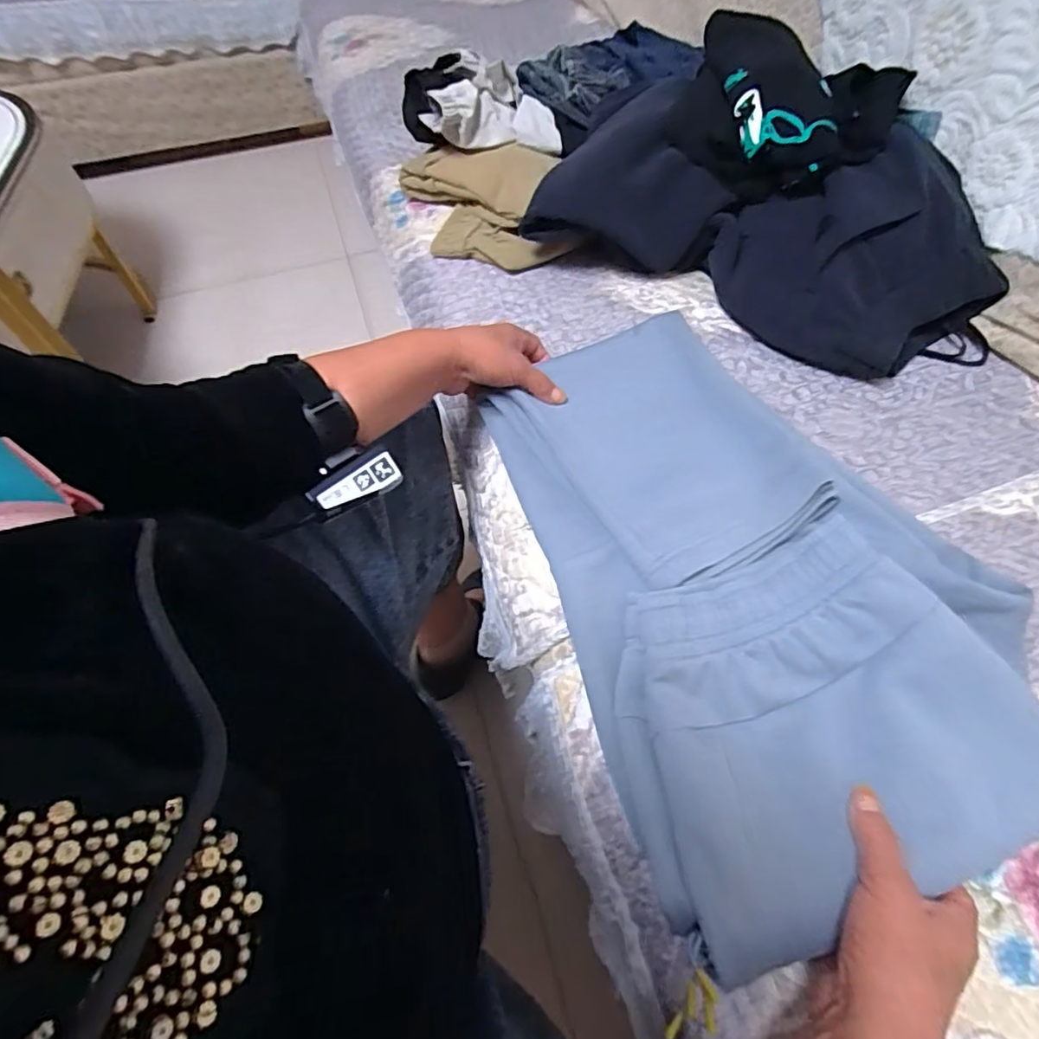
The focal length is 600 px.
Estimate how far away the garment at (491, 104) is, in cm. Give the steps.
Edges: (402, 106), (553, 114)
True size: about 19.6 cm
Size in pixels = sqrt((553 - 402)^2 + (114 - 106)^2) = 151 px
Distance from the camera = focal length * true size / size in pixels = 600 * 19.6 / 151 = 77.9 cm
